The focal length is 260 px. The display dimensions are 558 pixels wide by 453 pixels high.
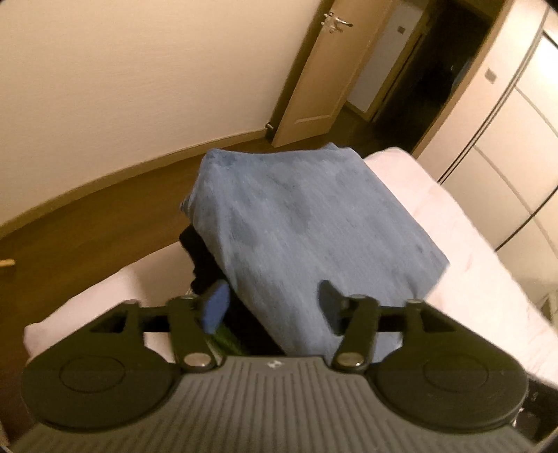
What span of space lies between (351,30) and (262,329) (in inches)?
63.15

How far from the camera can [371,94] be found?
2.27m

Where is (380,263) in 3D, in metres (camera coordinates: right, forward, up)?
(0.109, 0.257, -0.041)

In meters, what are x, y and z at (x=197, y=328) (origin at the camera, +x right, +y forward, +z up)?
(-0.026, 0.077, -0.034)

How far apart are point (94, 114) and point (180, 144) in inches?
20.55

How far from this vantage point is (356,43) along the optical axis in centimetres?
129.1

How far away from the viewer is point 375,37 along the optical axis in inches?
52.72

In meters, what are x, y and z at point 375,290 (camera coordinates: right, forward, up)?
(0.095, 0.233, -0.063)

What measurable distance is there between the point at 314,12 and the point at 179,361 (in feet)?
5.02

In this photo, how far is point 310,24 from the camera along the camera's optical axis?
1.09m

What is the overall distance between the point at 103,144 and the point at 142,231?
1.377ft

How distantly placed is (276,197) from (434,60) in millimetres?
2557

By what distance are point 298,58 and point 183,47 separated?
712 millimetres

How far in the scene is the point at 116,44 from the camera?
0.60 metres

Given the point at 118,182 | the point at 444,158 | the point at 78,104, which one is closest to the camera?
the point at 78,104

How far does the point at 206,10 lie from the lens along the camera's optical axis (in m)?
0.72

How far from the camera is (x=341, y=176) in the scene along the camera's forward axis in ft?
0.99

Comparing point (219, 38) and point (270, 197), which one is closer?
point (270, 197)

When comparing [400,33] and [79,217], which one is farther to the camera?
[400,33]

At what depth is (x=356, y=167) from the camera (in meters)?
0.32

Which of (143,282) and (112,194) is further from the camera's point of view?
(112,194)

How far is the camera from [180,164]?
131.5 centimetres

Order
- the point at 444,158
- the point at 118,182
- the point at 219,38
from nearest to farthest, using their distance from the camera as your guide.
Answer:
the point at 219,38
the point at 118,182
the point at 444,158
